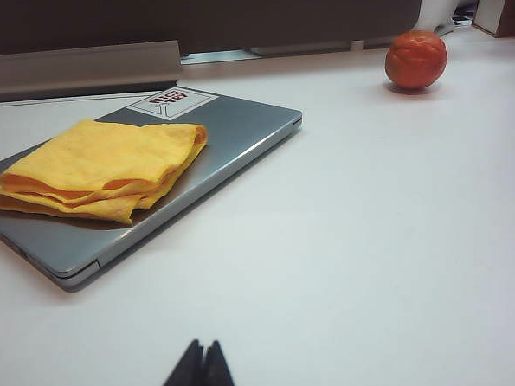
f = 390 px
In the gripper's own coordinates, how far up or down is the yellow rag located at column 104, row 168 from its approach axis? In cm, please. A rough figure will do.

The TCP, moving up or down in the end effector's frame to center on the yellow rag located at column 104, row 168, needs to go 7 cm down.

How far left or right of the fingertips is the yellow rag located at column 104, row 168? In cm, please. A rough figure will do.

About 12 cm left, I think.

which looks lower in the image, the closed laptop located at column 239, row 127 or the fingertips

In the image, the fingertips appear lower than the closed laptop located at column 239, row 127.

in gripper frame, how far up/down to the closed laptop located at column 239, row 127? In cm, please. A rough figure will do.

The gripper's vertical error to the closed laptop located at column 239, row 127, expressed in its own frame, is 8 cm down.

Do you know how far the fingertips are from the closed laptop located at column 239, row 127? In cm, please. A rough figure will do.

About 38 cm from the closed laptop located at column 239, row 127.

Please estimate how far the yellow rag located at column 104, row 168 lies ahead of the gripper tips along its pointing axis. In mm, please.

Looks like 247 mm.

